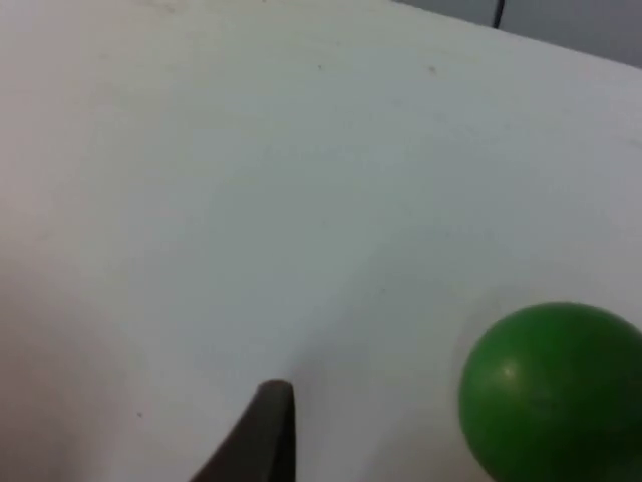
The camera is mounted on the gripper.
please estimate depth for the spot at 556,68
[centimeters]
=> 22.2
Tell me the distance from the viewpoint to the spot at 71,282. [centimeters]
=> 17.9
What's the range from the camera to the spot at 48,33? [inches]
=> 9.6
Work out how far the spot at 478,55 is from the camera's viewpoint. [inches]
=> 9.0
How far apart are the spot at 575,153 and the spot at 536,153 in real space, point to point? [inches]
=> 0.5
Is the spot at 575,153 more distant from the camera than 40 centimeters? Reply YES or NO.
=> NO
